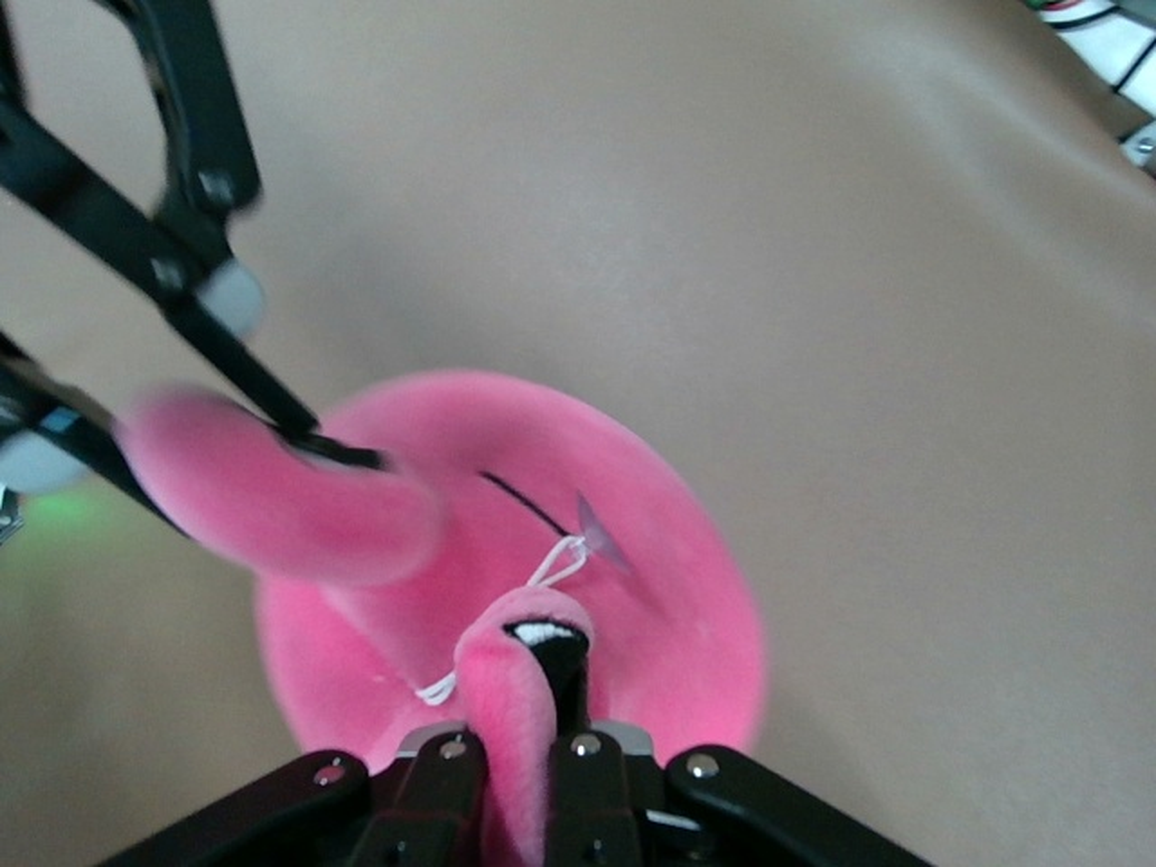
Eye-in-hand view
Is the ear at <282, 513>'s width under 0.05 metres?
yep

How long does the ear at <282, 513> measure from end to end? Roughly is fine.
Best guess, 0.07 metres.

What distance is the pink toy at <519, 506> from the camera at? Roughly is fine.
It's about 0.19 metres away.

